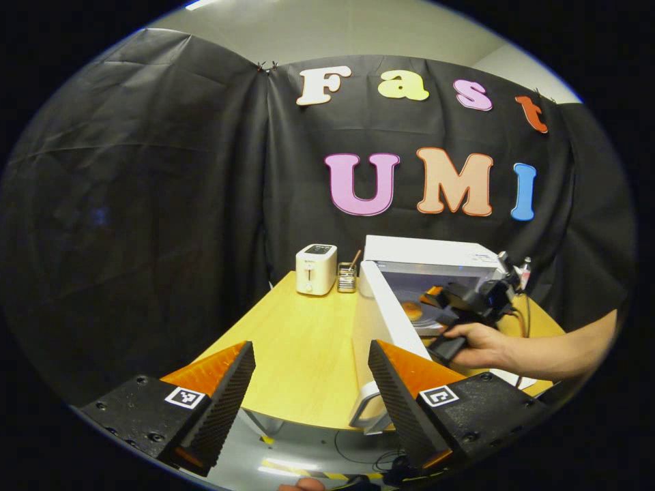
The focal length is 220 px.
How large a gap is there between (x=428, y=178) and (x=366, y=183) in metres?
0.257

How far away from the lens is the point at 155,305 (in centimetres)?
45.8

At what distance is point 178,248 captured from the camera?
0.547 metres

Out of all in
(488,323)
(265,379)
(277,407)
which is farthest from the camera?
(265,379)

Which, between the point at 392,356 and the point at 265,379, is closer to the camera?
the point at 392,356

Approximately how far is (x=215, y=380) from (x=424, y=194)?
88.1 cm

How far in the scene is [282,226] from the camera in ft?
3.117

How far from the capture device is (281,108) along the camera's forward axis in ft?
2.641

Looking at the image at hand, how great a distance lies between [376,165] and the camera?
0.801 metres

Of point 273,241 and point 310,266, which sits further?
point 273,241

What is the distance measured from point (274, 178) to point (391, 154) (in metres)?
0.509

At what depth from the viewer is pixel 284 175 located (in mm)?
895

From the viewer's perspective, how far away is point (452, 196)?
2.462 ft

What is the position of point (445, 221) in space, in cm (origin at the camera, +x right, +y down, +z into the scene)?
(47.8, -11.2, 78.4)

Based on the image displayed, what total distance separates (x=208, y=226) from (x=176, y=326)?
0.399 meters

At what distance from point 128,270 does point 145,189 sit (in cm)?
25.1

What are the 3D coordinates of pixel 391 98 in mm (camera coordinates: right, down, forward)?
(292, -721, 713)

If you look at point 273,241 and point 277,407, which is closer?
point 277,407

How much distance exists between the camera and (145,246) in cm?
43.7

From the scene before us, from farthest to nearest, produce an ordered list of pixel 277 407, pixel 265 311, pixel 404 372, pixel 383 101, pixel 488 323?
pixel 383 101 > pixel 265 311 > pixel 277 407 > pixel 488 323 > pixel 404 372

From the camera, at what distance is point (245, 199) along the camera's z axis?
0.832 meters

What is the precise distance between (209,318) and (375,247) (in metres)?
0.632

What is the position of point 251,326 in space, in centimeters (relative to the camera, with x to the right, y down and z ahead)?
(-20.2, 25.0, 52.4)
